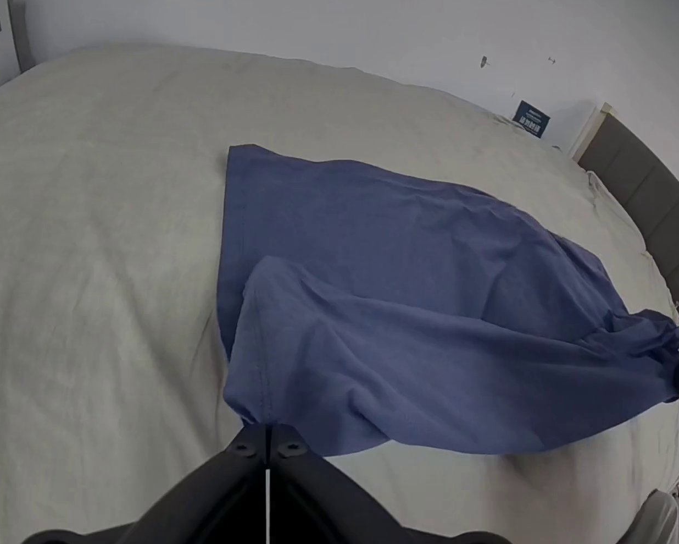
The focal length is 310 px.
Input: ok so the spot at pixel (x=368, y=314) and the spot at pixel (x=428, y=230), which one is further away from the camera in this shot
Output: spot at pixel (x=428, y=230)
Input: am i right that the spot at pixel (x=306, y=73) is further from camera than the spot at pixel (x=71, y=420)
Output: yes
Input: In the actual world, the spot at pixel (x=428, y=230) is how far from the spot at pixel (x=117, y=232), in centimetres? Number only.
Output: 32.1
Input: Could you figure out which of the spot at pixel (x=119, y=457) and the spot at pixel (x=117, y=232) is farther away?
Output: spot at pixel (x=117, y=232)
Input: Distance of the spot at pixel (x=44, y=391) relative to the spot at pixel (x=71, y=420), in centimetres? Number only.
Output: 3.1
